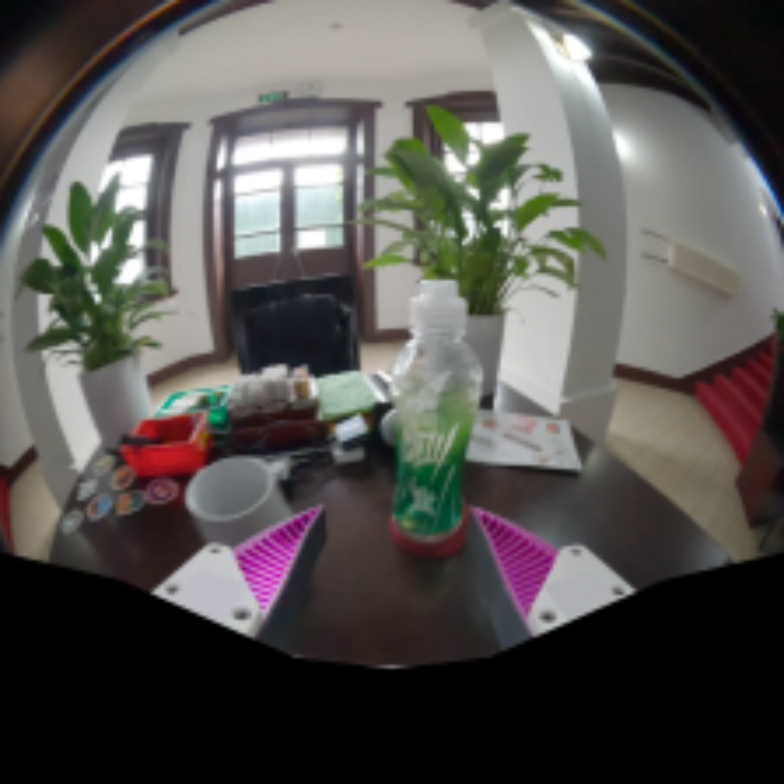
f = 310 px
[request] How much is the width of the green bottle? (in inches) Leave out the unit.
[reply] 2.1
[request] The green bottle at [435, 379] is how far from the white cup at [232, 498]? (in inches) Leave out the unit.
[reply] 8.8
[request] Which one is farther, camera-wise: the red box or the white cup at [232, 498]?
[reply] red box
